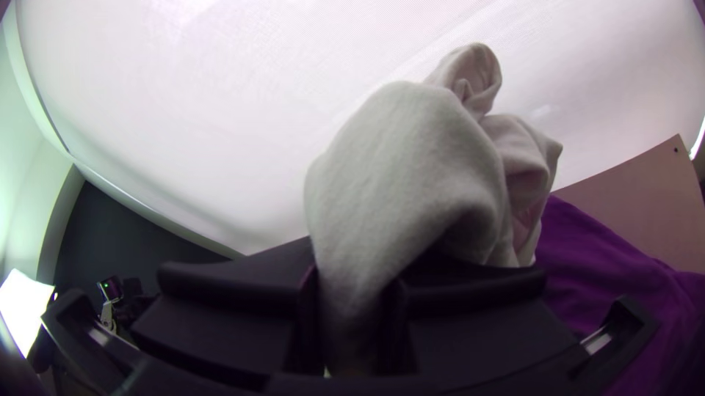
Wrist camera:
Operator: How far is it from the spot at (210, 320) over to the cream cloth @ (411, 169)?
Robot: I'd say 56 mm.
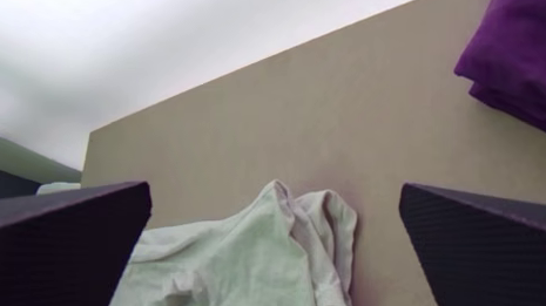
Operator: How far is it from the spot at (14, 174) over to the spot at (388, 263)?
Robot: I'd say 1745 mm.
